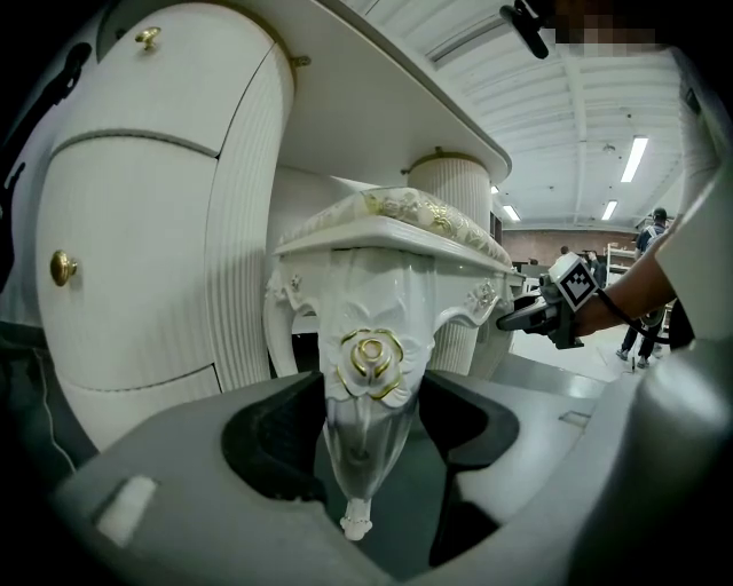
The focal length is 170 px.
> the camera and the spot at x=507, y=190 more than 100 cm apart? Answer yes or no.
Yes.
